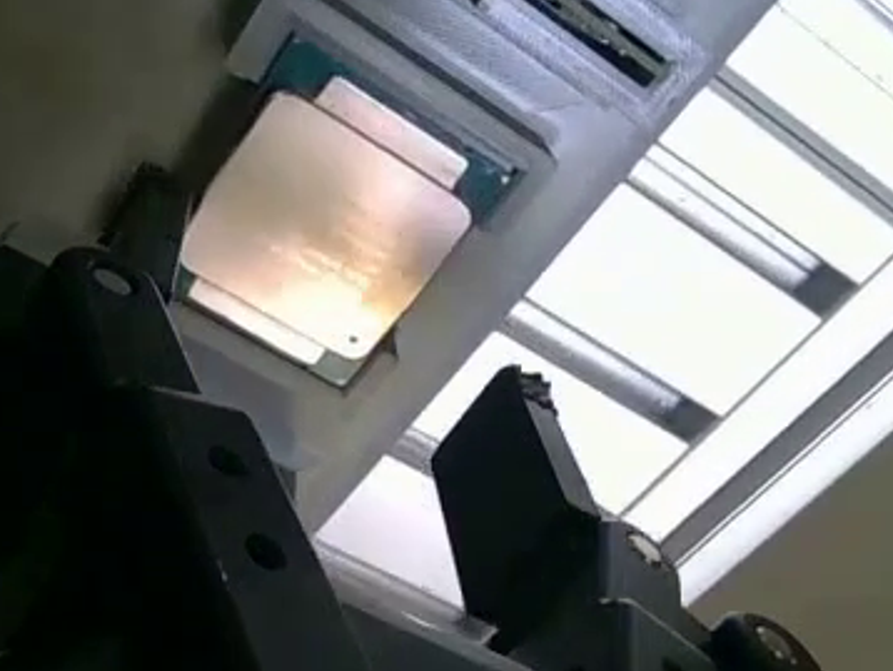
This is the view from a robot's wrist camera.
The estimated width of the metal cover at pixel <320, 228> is 0.041 m.
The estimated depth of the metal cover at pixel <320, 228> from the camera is 0.172 m.
